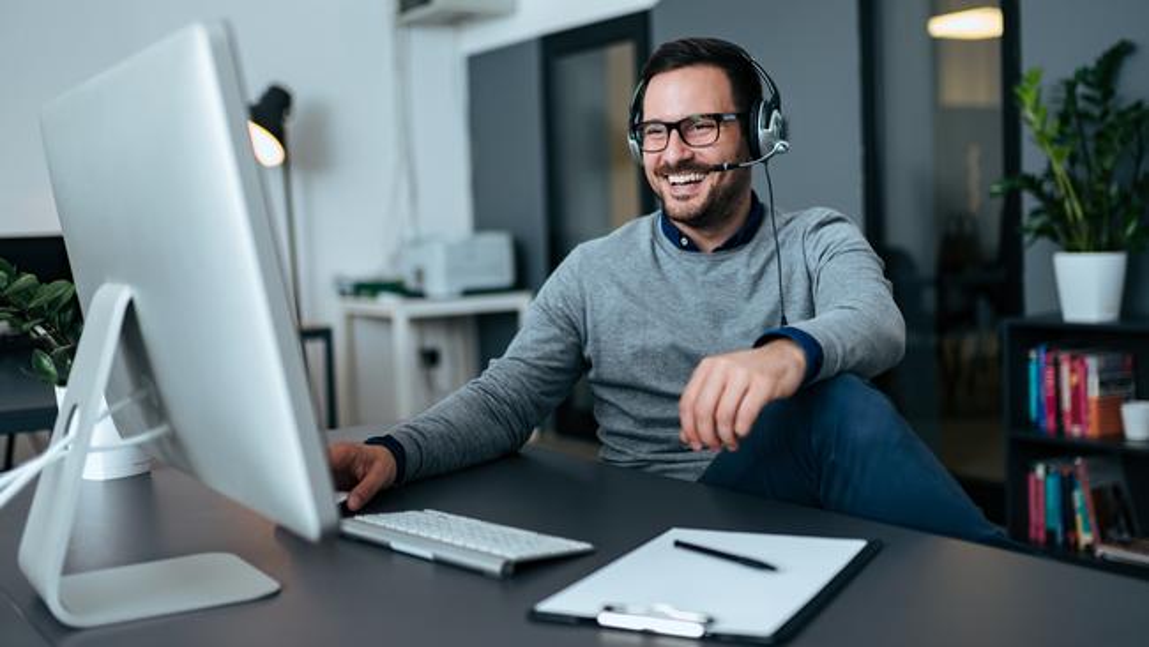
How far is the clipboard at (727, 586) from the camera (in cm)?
89.7
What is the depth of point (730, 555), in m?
0.966
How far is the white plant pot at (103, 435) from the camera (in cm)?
143.7
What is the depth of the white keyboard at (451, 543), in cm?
104.4
